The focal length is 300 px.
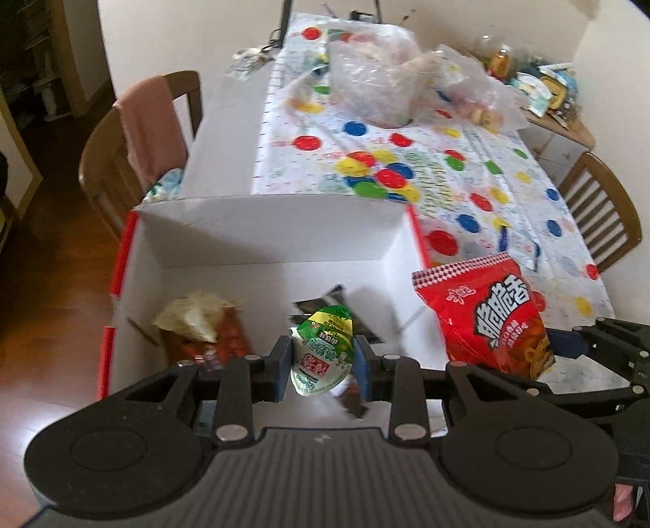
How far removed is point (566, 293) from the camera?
405 mm

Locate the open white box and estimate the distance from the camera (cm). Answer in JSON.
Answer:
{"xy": [268, 244], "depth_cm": 32.8}

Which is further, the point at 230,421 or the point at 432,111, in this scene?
the point at 432,111

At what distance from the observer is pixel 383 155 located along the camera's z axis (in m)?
0.500

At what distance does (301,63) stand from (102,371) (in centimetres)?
77.5

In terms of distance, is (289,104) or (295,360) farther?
(289,104)

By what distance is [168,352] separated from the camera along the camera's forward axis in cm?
25.7

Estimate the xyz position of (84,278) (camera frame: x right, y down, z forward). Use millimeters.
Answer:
(-1057, 36, 1052)

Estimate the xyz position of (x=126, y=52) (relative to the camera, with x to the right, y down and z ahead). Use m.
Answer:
(-0.660, -0.738, 0.663)

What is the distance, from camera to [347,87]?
19.61 inches

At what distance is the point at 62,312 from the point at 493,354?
4.828 feet

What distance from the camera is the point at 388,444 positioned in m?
0.056

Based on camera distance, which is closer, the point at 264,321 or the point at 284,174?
the point at 264,321

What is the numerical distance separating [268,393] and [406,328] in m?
0.245

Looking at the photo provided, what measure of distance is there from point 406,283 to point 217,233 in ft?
0.665

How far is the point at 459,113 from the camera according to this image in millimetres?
650

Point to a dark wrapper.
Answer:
(325, 299)

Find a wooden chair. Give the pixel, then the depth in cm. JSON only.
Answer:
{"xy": [108, 159], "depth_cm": 47.1}

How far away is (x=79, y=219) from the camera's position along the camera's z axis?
1197 millimetres

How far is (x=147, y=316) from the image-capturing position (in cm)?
26.8
